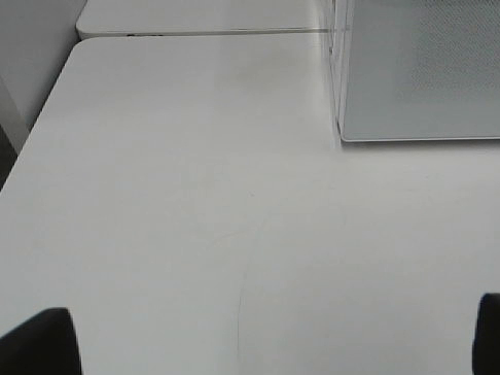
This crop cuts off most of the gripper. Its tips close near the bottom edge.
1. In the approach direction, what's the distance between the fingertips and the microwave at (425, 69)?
That'd be 38.6 cm.
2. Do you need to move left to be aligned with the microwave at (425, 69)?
no
